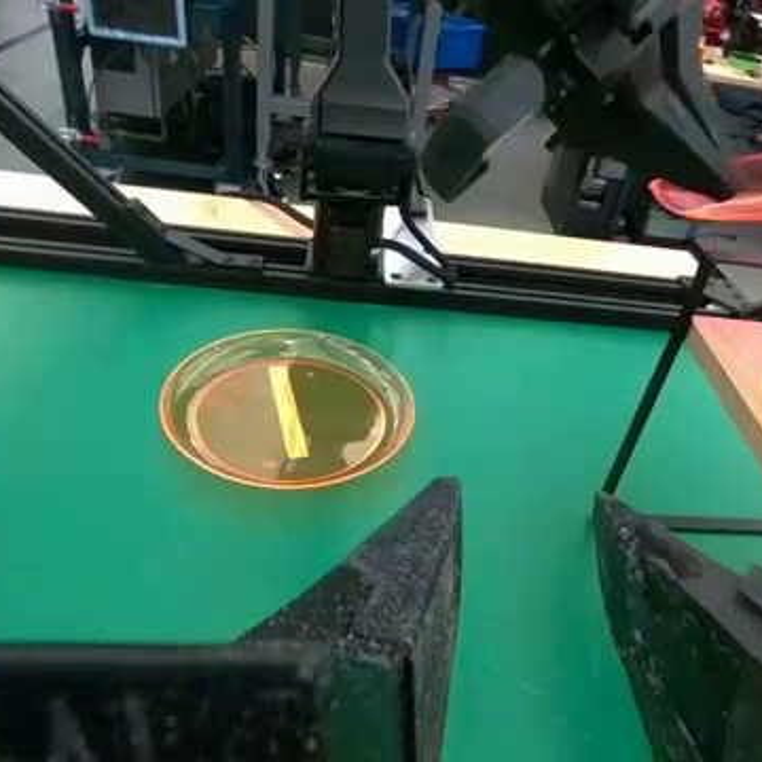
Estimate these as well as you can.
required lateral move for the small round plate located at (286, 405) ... left
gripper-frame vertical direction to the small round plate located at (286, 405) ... down
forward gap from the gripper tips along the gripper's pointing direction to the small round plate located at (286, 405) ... 31.3 cm
